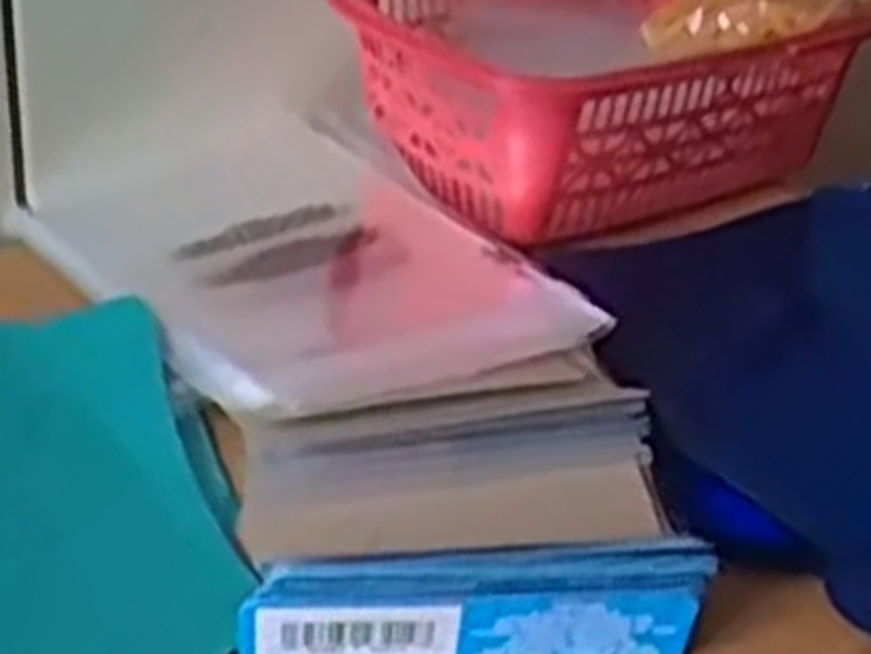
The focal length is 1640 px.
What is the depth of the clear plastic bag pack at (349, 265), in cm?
58.5
